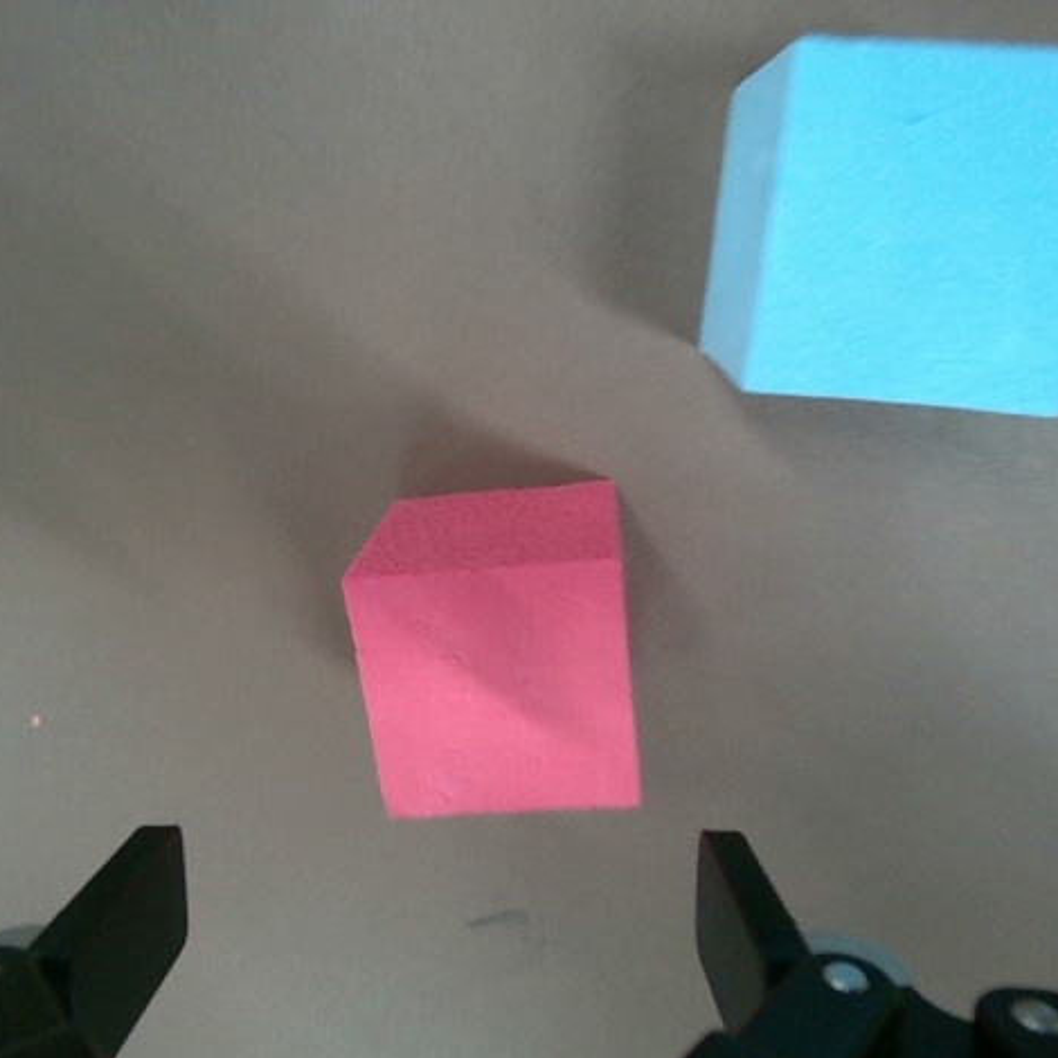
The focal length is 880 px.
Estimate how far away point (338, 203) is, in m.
0.215
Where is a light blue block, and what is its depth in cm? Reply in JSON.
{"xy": [926, 196], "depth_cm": 14.8}
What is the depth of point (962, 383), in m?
0.158
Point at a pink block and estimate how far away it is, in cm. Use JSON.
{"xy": [485, 595], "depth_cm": 18.4}
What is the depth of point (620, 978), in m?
0.294
